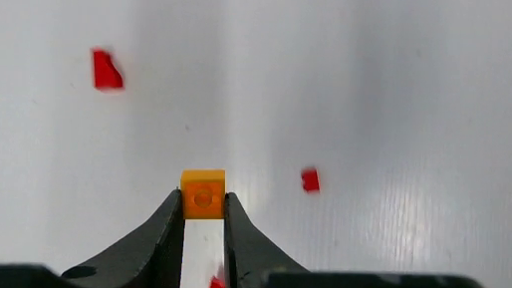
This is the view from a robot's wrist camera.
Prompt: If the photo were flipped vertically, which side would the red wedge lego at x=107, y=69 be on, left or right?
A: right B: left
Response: B

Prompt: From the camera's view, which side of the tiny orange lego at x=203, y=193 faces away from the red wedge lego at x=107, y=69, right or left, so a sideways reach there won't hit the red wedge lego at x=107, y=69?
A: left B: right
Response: B

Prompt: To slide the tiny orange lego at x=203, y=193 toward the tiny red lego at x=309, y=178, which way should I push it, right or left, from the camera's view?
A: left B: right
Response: B

